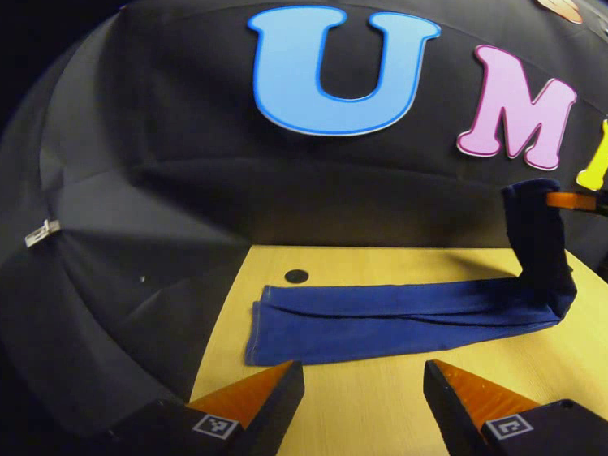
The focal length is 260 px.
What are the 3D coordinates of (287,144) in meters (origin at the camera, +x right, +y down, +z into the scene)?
(-0.037, -0.175, 0.466)

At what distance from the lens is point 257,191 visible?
55.5 cm

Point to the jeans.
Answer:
(398, 320)

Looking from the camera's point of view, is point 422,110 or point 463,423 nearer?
point 463,423

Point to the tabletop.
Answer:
[365,438]

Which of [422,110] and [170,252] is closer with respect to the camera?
[422,110]

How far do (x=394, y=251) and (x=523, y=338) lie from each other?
41.5cm

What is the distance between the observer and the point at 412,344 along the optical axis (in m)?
0.375

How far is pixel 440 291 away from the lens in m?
0.493

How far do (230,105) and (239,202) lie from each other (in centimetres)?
24.4

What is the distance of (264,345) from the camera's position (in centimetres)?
39.1

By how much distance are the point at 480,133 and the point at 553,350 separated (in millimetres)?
524

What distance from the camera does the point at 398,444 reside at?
0.209 m

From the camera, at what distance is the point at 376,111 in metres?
0.402

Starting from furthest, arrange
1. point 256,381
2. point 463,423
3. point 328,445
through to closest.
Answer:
point 328,445 > point 256,381 > point 463,423

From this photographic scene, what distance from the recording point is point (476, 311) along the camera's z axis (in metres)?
0.422

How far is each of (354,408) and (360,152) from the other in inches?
19.00

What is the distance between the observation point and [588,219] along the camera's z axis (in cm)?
49.6

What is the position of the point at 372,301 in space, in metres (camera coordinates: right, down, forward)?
(0.132, 0.165, 0.487)
